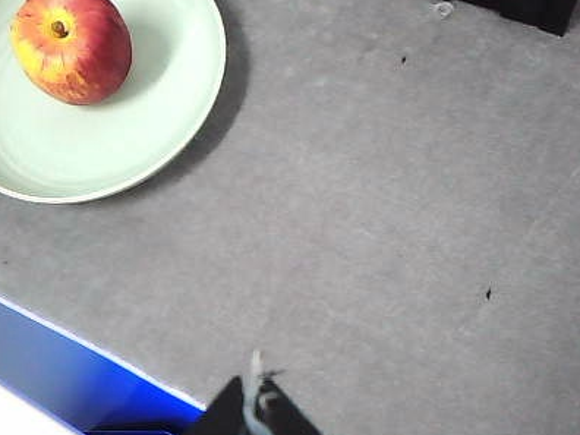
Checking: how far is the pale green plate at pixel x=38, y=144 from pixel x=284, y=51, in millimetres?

180 millimetres.

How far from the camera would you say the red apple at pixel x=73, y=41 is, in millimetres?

405 millimetres.

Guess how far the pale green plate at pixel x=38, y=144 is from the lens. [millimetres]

451 millimetres.

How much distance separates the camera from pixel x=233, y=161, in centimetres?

43.5 centimetres.

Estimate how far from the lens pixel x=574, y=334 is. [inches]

14.3 inches.

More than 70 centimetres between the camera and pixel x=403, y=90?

No.

